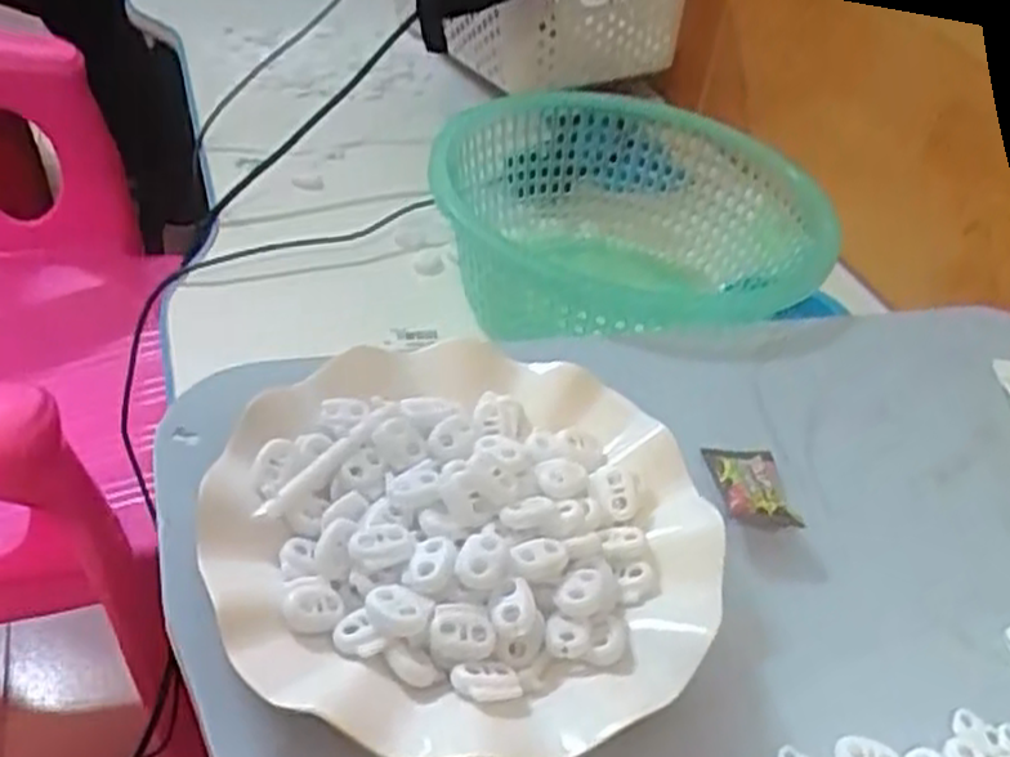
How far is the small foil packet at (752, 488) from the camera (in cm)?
40.3
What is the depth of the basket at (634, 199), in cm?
58.2
